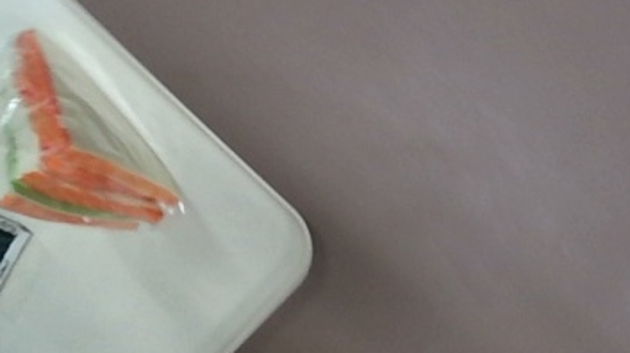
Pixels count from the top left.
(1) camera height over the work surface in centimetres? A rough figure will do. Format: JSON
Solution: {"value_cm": 45}
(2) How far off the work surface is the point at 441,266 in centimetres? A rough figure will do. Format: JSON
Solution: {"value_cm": 0}
